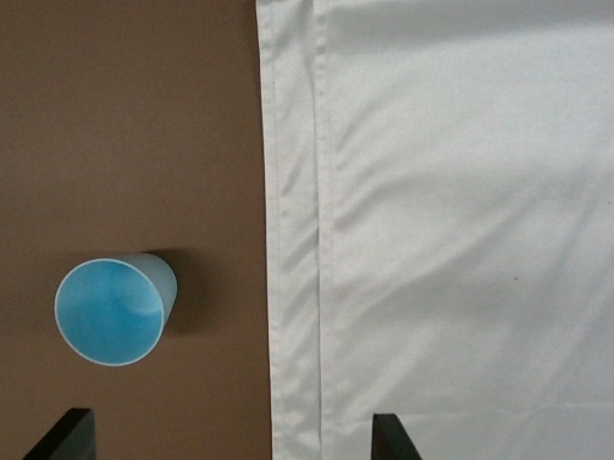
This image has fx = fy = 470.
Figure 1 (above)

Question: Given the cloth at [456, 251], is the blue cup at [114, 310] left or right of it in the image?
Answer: left

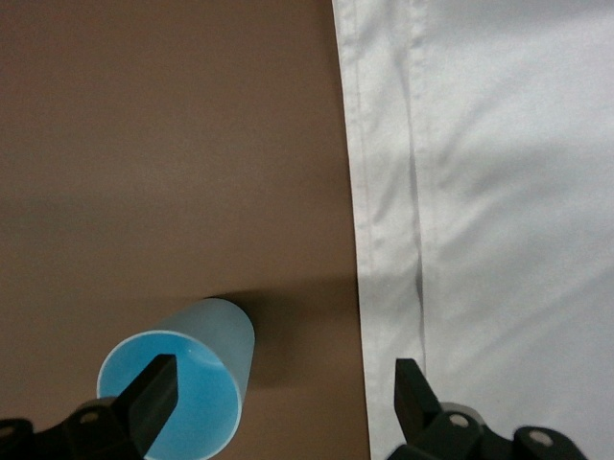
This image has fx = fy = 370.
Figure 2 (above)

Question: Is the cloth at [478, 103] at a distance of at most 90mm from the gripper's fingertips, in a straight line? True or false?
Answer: false

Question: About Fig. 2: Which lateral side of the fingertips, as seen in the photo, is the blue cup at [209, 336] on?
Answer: left

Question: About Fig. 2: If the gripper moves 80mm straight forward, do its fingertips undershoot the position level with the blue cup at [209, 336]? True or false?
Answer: false

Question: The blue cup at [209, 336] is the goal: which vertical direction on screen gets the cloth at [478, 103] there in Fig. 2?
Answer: down

